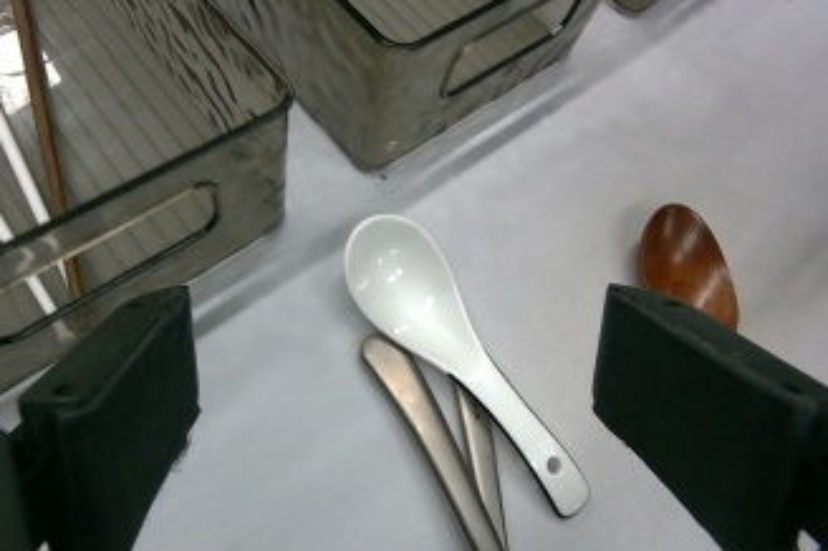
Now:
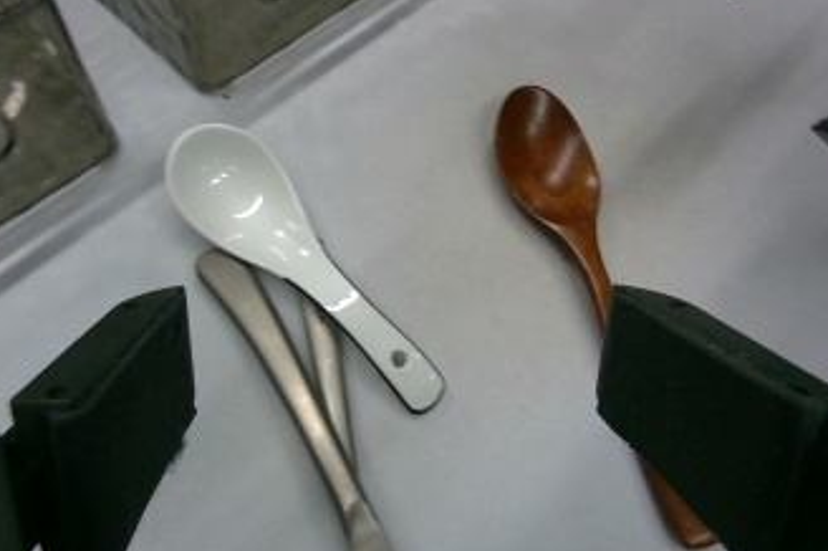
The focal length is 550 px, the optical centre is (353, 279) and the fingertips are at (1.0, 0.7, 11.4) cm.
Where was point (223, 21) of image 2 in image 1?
[404, 116]
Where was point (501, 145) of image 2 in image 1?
[646, 262]
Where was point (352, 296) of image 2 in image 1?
[510, 398]
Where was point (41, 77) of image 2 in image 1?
[256, 169]
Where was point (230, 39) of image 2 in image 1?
[403, 129]
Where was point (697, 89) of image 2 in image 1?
[824, 216]
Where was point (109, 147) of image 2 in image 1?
[277, 220]
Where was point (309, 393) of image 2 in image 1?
[470, 490]
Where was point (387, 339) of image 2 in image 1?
[543, 445]
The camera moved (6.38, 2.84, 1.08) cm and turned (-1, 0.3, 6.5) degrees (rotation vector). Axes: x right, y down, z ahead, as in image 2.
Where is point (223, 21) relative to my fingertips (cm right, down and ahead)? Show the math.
Match in image 1: (404, 116)
Lens distortion: small
With the camera's turn undone = (404, 116) rotated by (1, -0.3, -6.5) degrees = (382, 101)
Shift in x = 382 − 223 = 159 px
Pixels from centre = 382 − 353 = 29 px
Depth = (focal length × move right − pixels from centre × move ahead) ÷ shift = (550 × 6.38 − 29 × 1.08) ÷ 159 = (3509 − 31.32) ÷ 159 = 3477.68 ÷ 159 = 21.9 cm
Right of the camera = (x − centre x) × depth ÷ focal length = (223 − 353) × 21.9 ÷ 550 = -5.2 cm
Down from the camera = (y − centre y) × depth ÷ focal length = (21 − 279) × 21.9 ÷ 550 = -10.3 cm
From the fingertips = (right, down, depth) − fingertips = (-5.2, -10.3, 21.9) − (1.0, 0.7, 11.4) = (-6.2, -11.0, 10.5) cm
Would closing now pinch that exact spot? no
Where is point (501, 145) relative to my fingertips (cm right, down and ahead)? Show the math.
Match in image 1: (646, 262)
Lens distortion: small
With the camera's turn undone = (646, 262) rotated by (1, -0.3, -6.5) degrees = (638, 220)
Shift in x = 638 − 501 = 137 px
Pixels from centre = 638 − 353 = 285 px
Depth = (focal length × move right − pixels from centre × move ahead) ÷ shift = (550 × 6.38 − 285 × 1.08) ÷ 137 = (3509 − 307.8) ÷ 137 = 3201.2 ÷ 137 = 23.4 cm
Right of the camera = (x − centre x) × depth ÷ focal length = (501 − 353) × 23.4 ÷ 550 = 6.3 cm
Down from the camera = (y − centre y) × depth ÷ focal length = (145 − 279) × 23.4 ÷ 550 = -5.7 cm
From the fingertips = (right, down, depth) − fingertips = (6.3, -5.7, 23.4) − (1.0, 0.7, 11.4) = (5.3, -6.4, 12.0) cm
Would closing now pinch that exact spot? no
